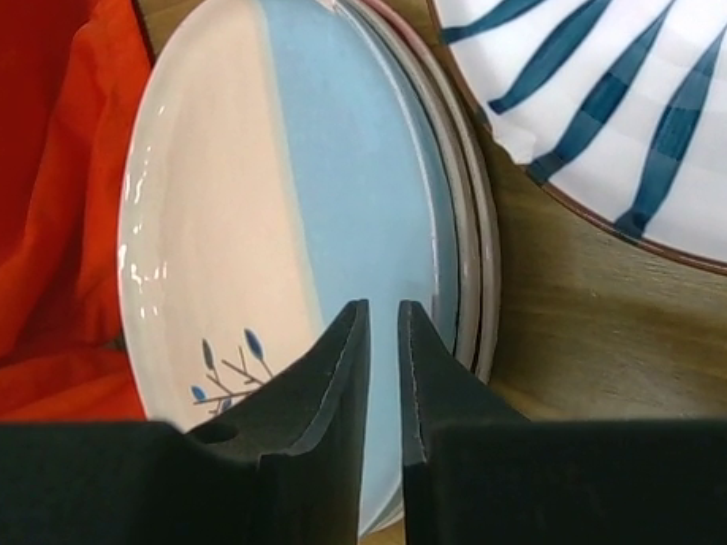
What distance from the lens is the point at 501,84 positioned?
16.1 centimetres

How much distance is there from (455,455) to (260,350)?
8.14 inches

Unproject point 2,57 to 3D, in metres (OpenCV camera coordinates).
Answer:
(-0.191, -0.114, 0.334)

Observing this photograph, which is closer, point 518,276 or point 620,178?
point 620,178

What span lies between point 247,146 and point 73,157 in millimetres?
173

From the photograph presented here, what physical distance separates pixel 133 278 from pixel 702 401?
245 mm

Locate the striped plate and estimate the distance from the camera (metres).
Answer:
(689, 41), 0.130 metres

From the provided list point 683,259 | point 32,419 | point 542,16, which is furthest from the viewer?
point 32,419

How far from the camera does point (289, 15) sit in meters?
0.20

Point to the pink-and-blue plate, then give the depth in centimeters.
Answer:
(263, 184), 23.0 centimeters

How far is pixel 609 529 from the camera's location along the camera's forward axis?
30mm

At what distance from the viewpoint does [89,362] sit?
0.33 m

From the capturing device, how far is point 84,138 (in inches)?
14.14

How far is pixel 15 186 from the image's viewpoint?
33.7 cm

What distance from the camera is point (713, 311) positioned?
139 millimetres

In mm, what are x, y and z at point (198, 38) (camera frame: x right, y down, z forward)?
(-65, -93, 245)

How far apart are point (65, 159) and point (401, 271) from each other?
25.9 centimetres

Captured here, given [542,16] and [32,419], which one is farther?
[32,419]

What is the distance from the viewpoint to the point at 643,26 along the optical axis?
13.6cm
